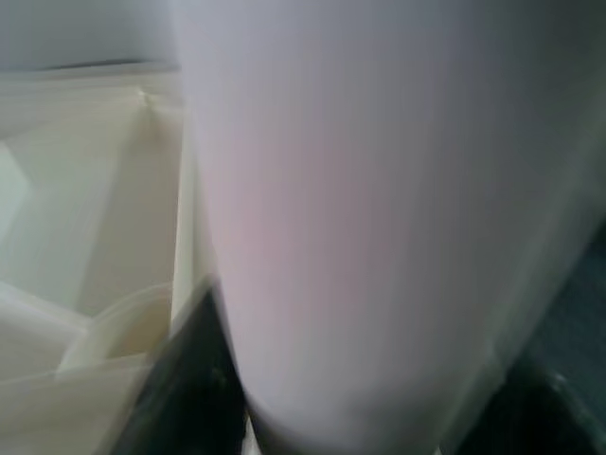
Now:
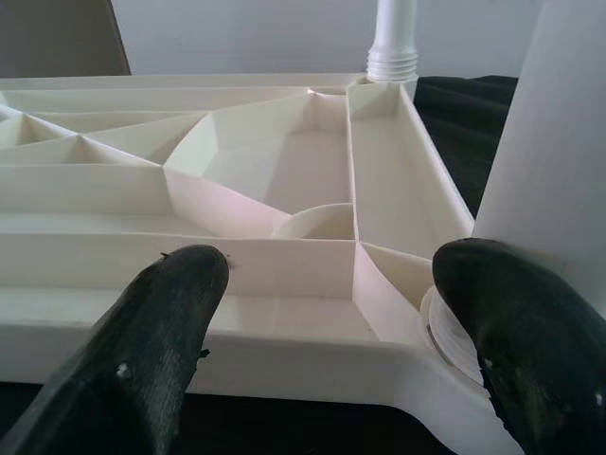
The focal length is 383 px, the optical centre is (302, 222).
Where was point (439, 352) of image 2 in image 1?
out of view
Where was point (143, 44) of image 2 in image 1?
out of view
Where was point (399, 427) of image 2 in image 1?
out of view
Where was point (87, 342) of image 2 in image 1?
on the gripper
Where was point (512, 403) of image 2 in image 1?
on the gripper
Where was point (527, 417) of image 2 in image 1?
on the gripper
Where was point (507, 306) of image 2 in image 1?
on the gripper
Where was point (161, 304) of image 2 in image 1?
on the gripper
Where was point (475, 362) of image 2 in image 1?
out of view
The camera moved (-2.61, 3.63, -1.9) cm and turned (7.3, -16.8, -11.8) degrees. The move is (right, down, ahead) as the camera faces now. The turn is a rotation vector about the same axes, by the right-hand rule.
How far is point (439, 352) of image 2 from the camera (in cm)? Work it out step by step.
Same point in image 1: out of view, so can't triangulate
Depth by eye: about 9.8 cm
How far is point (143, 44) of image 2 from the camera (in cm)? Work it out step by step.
Same point in image 1: out of view, so can't triangulate
Depth by eye: about 56.2 cm
